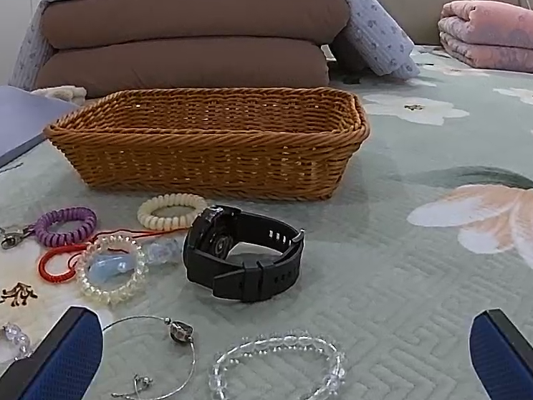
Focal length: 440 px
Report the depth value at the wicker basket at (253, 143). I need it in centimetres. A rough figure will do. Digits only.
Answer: 32
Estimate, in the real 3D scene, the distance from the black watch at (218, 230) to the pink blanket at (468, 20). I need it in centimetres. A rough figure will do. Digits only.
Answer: 132
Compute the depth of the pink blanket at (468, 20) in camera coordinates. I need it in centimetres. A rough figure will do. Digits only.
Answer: 127
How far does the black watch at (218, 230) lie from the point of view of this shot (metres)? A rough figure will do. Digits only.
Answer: 0.26
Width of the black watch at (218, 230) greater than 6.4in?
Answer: no
